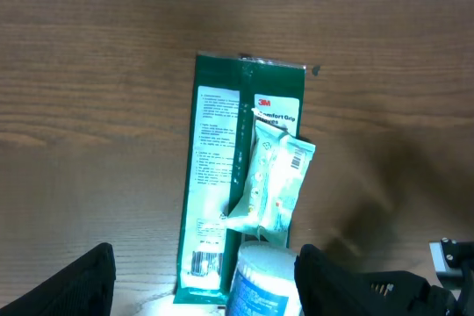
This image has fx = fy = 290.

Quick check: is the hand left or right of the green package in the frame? Left
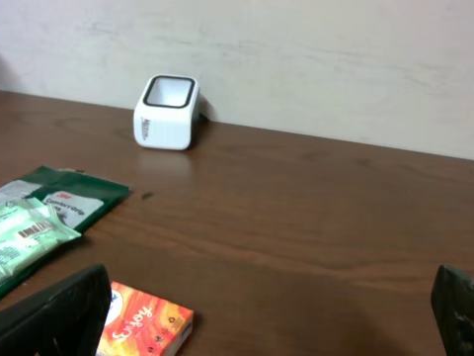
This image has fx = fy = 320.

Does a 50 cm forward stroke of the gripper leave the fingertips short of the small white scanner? No
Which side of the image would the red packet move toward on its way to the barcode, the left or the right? Left
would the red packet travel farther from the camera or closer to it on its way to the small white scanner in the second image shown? Farther
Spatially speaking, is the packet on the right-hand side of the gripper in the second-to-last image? Yes
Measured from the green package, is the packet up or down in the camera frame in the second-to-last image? Down
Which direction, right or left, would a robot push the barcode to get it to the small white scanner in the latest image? Right
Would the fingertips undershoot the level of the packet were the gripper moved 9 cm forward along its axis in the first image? Yes
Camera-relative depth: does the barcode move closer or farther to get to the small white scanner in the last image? Farther
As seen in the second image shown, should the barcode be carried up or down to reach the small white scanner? Up
